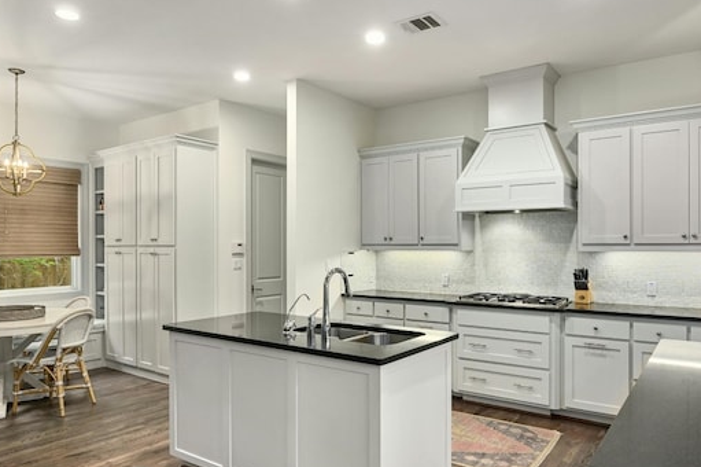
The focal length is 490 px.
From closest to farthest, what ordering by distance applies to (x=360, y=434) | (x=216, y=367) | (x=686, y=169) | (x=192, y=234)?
(x=360, y=434) < (x=216, y=367) < (x=686, y=169) < (x=192, y=234)

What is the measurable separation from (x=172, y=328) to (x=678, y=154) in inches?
156

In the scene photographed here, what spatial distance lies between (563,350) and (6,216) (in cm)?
600

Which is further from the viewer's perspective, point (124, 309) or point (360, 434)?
point (124, 309)

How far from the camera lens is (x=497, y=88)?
461 cm

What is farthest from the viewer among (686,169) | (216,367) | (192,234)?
(192,234)

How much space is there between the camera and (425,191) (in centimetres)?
505

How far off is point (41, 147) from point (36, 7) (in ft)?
9.78

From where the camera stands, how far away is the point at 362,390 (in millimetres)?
2338

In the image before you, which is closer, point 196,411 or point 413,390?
point 413,390

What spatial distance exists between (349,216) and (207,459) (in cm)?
302

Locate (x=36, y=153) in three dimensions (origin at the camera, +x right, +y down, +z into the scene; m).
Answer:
(-3.64, -0.93, 5.92)

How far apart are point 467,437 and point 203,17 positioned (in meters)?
3.59

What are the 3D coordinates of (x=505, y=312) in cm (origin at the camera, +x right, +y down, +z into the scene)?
(135, 69, 417)

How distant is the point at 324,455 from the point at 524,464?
150 cm

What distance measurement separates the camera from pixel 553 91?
4.60 metres

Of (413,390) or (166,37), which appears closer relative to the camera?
(413,390)

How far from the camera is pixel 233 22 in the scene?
361 centimetres

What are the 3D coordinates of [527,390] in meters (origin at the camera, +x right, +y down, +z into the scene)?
(1.51, 1.34, 4.06)

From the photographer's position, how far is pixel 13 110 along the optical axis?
18.6 ft

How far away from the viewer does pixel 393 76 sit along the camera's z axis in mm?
4695

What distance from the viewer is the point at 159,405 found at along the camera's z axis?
4.60m

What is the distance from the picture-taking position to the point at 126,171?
5813mm
